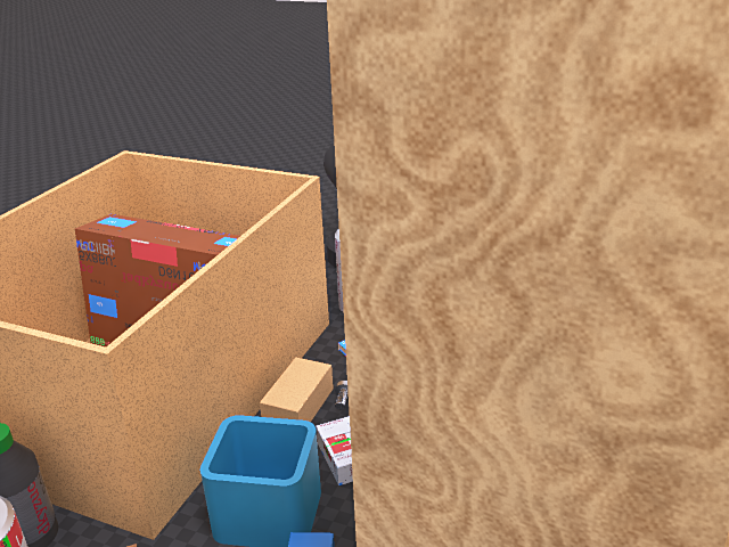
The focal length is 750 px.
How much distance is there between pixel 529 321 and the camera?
36.2 centimetres

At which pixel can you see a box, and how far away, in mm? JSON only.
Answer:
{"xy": [299, 391], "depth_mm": 851}

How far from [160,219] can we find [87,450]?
44.1 centimetres

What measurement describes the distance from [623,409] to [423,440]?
0.12 meters

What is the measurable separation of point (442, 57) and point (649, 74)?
86 mm

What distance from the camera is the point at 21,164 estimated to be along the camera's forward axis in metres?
1.62

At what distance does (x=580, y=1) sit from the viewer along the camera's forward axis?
0.935ft

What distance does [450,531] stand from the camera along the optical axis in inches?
18.11

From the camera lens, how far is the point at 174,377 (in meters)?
0.71

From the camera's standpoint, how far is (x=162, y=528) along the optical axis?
73.0 cm

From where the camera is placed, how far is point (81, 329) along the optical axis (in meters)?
1.00

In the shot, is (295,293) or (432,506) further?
(295,293)

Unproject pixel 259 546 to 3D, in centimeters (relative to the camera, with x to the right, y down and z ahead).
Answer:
(-10.0, 25.9, 70.6)

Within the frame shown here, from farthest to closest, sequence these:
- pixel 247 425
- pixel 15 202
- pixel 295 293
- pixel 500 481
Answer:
pixel 15 202, pixel 295 293, pixel 247 425, pixel 500 481

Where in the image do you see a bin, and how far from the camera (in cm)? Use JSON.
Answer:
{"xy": [261, 499], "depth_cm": 67.4}

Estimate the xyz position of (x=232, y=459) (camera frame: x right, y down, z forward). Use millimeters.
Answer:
(-133, 189, 756)

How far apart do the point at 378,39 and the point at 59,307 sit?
756mm

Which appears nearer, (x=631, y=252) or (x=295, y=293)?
(x=631, y=252)

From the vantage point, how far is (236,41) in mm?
2621
